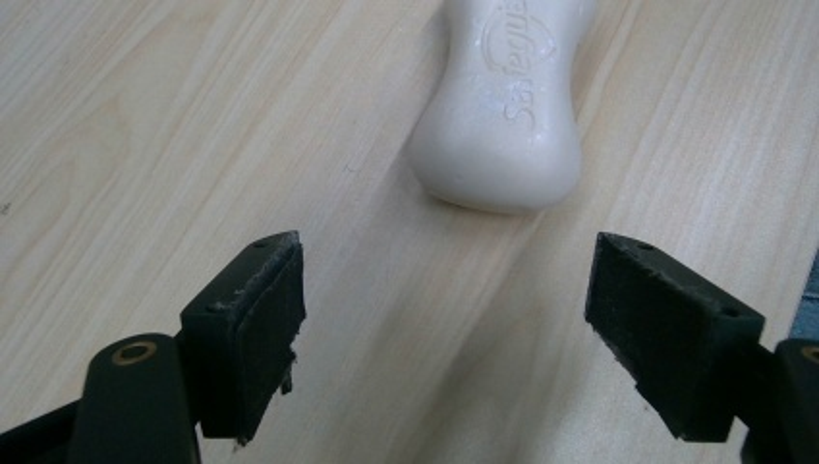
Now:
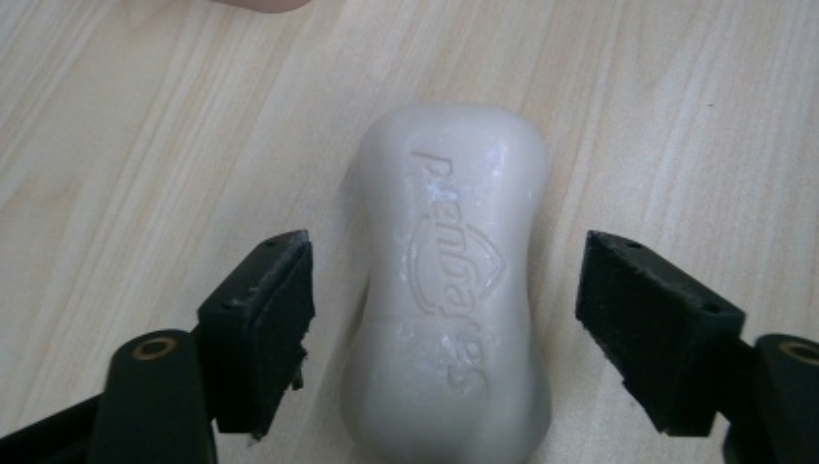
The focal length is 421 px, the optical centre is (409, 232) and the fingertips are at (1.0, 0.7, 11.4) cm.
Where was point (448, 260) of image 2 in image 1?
[513, 38]
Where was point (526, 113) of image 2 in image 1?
out of view
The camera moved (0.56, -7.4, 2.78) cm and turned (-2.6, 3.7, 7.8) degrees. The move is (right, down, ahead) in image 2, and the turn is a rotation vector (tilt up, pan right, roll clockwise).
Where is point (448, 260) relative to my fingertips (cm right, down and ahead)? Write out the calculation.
Match in image 1: (513, 38)
Lens distortion: small
Without the rotation = (513, 38) rotated by (2.6, -3.7, -7.8) degrees = (458, 6)
Disparity in y = 6 − 260 = -254 px
Pixels from centre = 6 − 232 = -226 px
Depth = (focal length × move down − pixels from centre × move ahead) / disparity = (421 × (-7.4) − (-226) × 2.78) / (-254) = (-3115.4 − (-628.28)) / (-254) = -2487.12 / (-254) = 9.8 cm
Right of the camera = (x − centre x) × depth / focal length = (448 − 409) × 9.8 / 421 = 0.9 cm
Down from the camera = (y − centre y) × depth / focal length = (260 − 232) × 9.8 / 421 = 0.7 cm
Offset = (right, down, depth) − fingertips = (0.9, 0.7, 9.8) − (1.0, 0.7, 11.4) = (-0.1, 0.0, -1.6) cm
Would the fingertips close on that exact spot? yes
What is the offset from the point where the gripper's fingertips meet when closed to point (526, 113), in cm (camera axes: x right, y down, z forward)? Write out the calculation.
Match in image 1: out of view, so can't triangulate
Estimated depth ≈ 13.6 cm
Right of the camera = (x − centre x) × depth / focal length = (526 − 409) × 13.6 / 421 = 3.8 cm
Down from the camera = (y − centre y) × depth / focal length = (113 − 232) × 13.6 / 421 = -3.8 cm
Offset = (right, down, depth) − fingertips = (3.8, -3.8, 13.6) − (1.0, 0.7, 11.4) = (2.8, -4.5, 2.2) cm
Would the fingertips close on that exact spot? no
